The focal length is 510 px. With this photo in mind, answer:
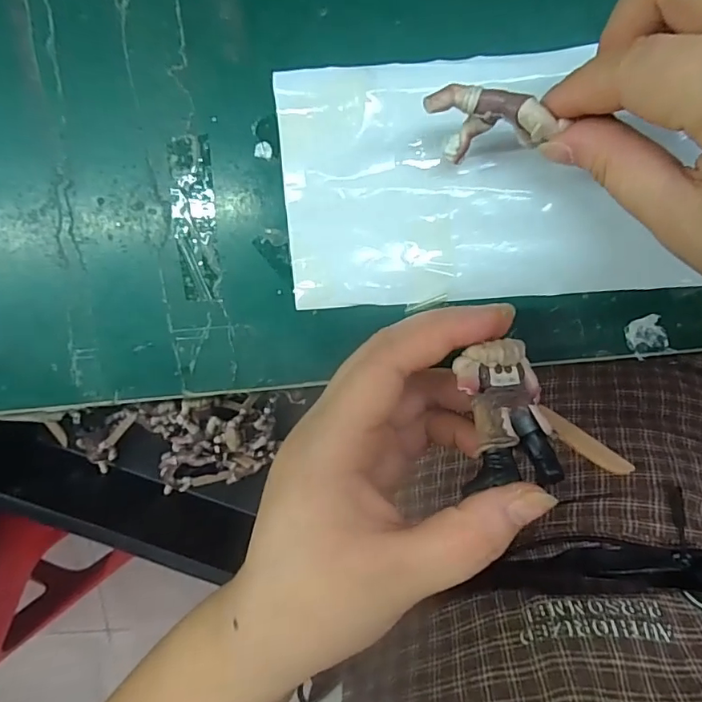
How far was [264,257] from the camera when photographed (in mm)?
232

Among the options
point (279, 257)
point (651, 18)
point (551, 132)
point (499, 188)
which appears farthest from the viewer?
point (279, 257)

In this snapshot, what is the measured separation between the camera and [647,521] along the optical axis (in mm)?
250

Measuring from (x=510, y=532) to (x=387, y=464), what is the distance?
6.5 centimetres

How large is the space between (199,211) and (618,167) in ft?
0.562

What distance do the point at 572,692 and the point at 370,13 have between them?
270 millimetres

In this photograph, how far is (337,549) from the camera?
0.528ft

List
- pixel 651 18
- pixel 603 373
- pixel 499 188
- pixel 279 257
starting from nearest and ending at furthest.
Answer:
pixel 651 18
pixel 499 188
pixel 279 257
pixel 603 373

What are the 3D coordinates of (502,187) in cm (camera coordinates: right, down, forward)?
(6.5, -7.0, 20.8)

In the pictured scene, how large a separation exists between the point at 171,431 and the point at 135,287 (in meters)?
0.317

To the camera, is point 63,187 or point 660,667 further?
point 63,187

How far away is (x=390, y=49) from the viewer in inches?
8.19

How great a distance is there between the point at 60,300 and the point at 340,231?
13.3 centimetres

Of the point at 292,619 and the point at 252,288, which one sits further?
the point at 252,288

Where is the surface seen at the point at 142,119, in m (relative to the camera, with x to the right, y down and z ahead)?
(-0.088, -0.101, 0.230)

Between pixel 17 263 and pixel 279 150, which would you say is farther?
pixel 17 263

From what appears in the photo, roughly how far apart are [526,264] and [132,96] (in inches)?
7.25

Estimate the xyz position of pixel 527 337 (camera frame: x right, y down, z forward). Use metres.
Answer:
(0.079, -0.006, 0.218)

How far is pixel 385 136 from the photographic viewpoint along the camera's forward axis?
0.211 m

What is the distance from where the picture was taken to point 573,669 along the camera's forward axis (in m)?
0.180

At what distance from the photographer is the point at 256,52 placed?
0.216 metres

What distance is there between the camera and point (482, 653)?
19.9cm

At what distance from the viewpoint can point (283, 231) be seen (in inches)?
9.02
